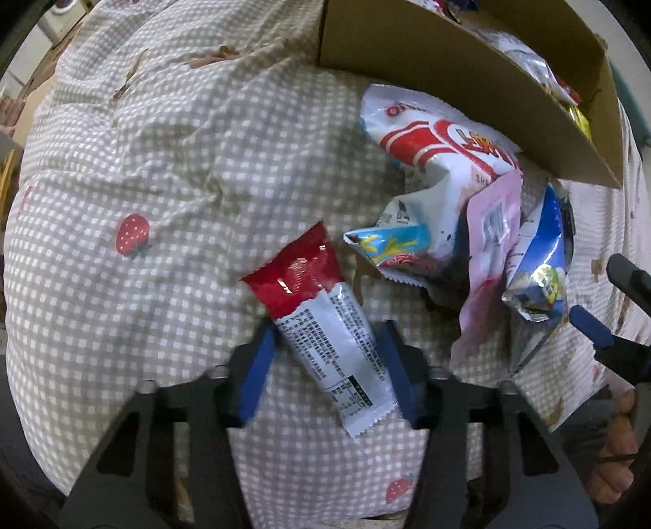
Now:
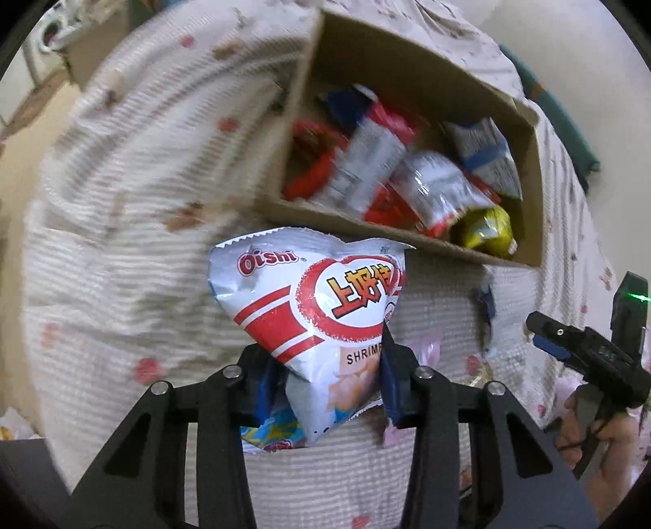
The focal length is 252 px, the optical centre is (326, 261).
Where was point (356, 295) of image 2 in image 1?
moved
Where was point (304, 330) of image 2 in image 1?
moved
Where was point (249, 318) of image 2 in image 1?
moved
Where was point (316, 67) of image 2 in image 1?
out of view
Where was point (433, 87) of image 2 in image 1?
out of view
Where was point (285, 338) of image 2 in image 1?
moved
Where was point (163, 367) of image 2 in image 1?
[152, 227]
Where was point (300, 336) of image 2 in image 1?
moved
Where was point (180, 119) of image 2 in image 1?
out of view
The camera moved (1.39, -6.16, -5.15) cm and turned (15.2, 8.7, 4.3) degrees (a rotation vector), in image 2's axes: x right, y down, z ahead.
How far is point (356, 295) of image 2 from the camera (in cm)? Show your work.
Same point in image 1: it moved, so can't triangulate
Estimated depth ~ 9.0 cm
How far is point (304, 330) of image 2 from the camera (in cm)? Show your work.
Same point in image 1: it moved, so can't triangulate
Estimated depth ~ 7.3 cm
